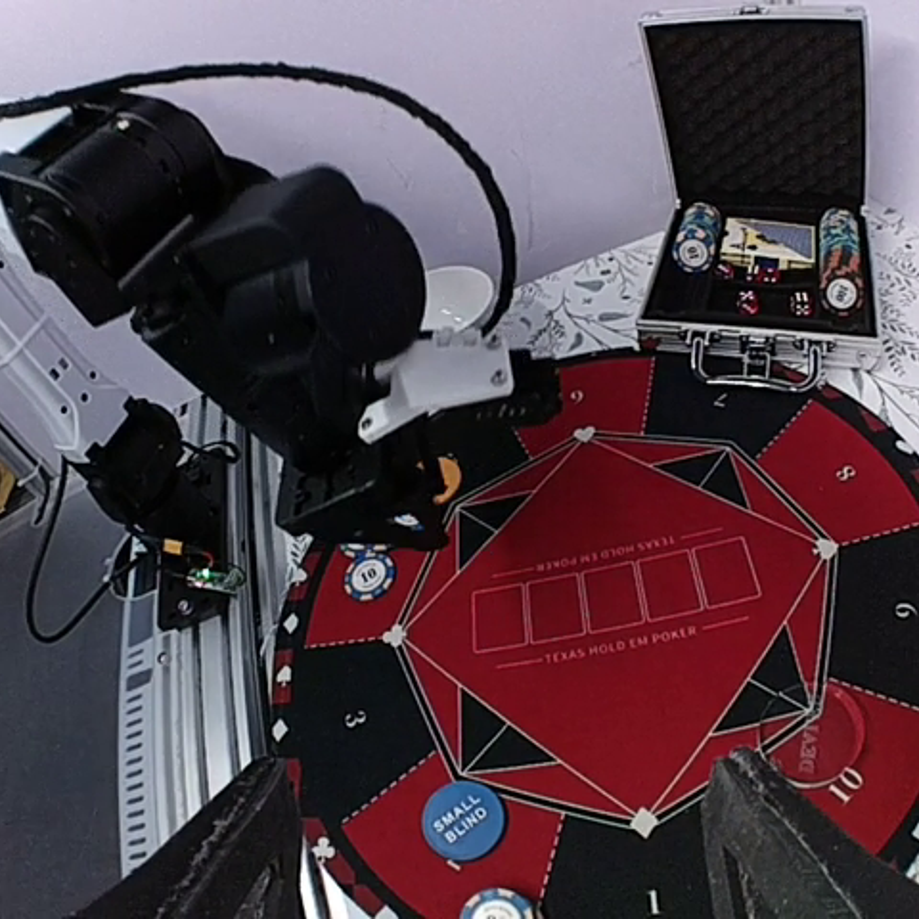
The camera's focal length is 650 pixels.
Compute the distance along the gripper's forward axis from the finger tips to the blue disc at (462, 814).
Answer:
15.1 cm
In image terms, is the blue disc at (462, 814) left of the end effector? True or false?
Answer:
True
